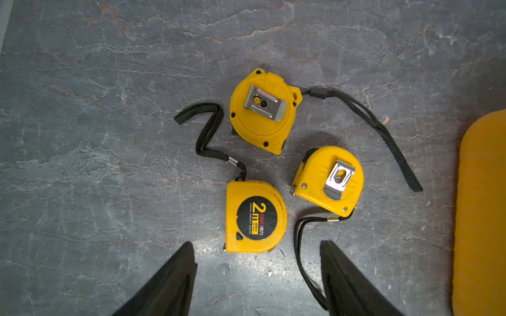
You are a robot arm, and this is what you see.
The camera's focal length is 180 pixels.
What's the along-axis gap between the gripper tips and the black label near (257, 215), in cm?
5.2 cm
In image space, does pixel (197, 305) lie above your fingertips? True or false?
false
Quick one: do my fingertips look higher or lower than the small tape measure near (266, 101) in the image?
lower
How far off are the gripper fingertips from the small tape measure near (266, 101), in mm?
108 mm
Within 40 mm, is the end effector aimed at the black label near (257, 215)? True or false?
true
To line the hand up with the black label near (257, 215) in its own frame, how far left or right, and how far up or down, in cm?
right 0.2 cm; down 2.6 cm
